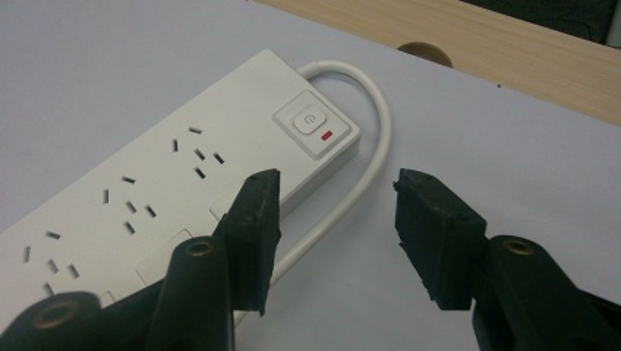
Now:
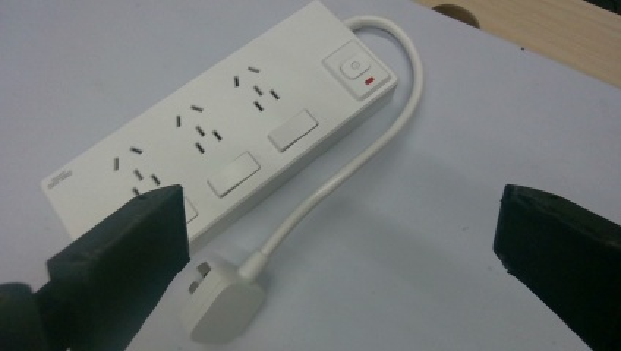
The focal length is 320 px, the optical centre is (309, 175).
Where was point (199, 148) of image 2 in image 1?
[129, 228]
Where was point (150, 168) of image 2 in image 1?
[67, 257]
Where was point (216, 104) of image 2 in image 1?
[150, 173]
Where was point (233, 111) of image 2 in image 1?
[170, 181]
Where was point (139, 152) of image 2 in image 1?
[57, 238]
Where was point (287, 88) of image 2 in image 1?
[233, 150]
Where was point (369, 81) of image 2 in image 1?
[327, 135]
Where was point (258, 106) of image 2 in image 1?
[199, 172]
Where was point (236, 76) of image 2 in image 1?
[175, 139]
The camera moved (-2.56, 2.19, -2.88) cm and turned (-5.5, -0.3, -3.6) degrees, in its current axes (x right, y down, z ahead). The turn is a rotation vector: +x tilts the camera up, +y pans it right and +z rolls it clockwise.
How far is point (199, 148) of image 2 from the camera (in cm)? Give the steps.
Match in image 1: (129, 228)
Lens distortion: small
Without the rotation = (129, 228) rotated by (5.5, 0.3, 3.6) degrees = (131, 186)
Disparity in x = 131 - 199 = -68 px
Pixels from centre = 131 - 309 = -178 px
Depth = (focal length * move right - pixels from centre * move ahead) / disparity = (320 * (-2.56) - (-178) * (-2.88)) / (-68) = (-819.2 - 512.64) / (-68) = -1331.84 / (-68) = 19.6 cm
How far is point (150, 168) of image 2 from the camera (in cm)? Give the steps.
Match in image 1: (67, 257)
Lens distortion: small
Without the rotation = (67, 257) rotated by (5.5, 0.3, 3.6) degrees = (70, 210)
Disparity in x = 70 - 150 = -80 px
Pixels from centre = 70 - 309 = -239 px
Depth = (focal length * move right - pixels from centre * move ahead) / disparity = (320 * (-2.56) - (-239) * (-2.88)) / (-80) = (-819.2 - 688.32) / (-80) = -1507.52 / (-80) = 18.8 cm
